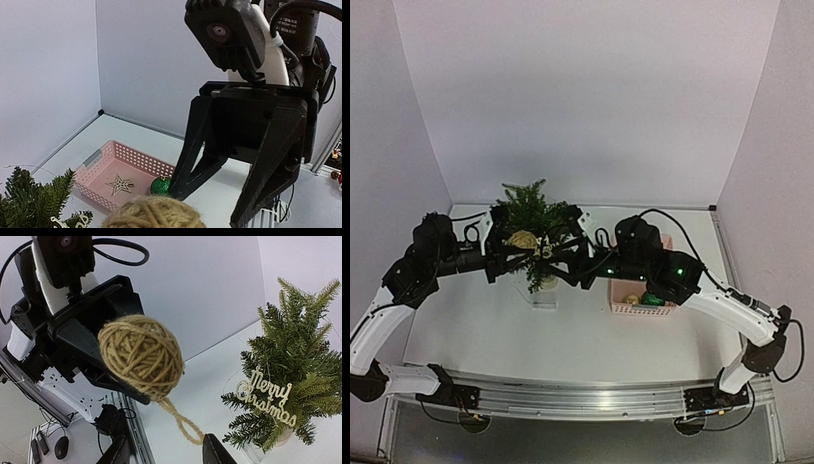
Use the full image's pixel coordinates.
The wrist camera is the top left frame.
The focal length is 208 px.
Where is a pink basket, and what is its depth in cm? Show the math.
Pixel: (97, 166)
Opposite edges: (91, 199), (144, 153)
Size in pixels = √((144 − 91)² + (199 − 153)²) = 70 px
Actual size ≈ 22.3 cm
Distance from the camera = focal length × actual size / size in pixels = 208 × 22.3 / 70 = 66.3 cm
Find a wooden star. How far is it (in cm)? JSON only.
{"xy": [120, 185], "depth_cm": 65.1}
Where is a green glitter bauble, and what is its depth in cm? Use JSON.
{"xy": [160, 185], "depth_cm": 57.8}
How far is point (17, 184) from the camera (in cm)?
25.4
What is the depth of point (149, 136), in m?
0.865
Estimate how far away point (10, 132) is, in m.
0.554
